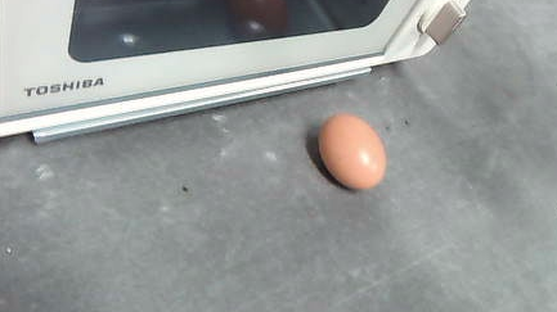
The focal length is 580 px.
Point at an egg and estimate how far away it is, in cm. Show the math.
Location: (353, 152)
Opposite edges: (352, 114), (352, 189)
Size in the image = 189 - 114 = 75 px
True size ≈ 5.6 cm
Depth = focal length × true size / size in the image = 580 × 5.6 / 75 = 43.3 cm
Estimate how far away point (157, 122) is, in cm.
38.5
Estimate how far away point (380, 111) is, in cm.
49.1
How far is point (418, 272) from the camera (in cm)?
41.6
